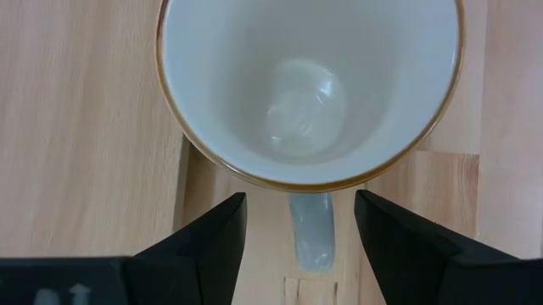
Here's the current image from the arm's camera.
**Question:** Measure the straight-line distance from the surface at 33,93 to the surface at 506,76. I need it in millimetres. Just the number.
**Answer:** 324

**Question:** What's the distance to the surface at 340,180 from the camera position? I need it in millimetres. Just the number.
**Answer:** 84

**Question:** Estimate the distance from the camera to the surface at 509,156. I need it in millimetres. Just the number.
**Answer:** 192

